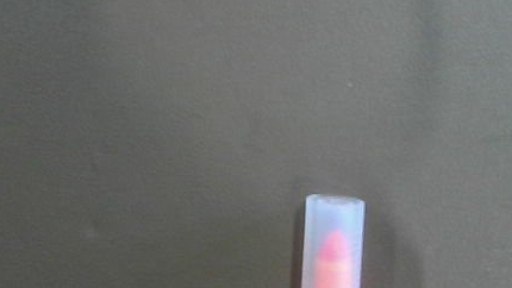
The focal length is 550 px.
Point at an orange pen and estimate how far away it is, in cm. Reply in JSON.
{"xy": [332, 254], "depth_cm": 14.8}
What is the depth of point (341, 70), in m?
0.157
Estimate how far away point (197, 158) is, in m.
0.156
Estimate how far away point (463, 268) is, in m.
0.154
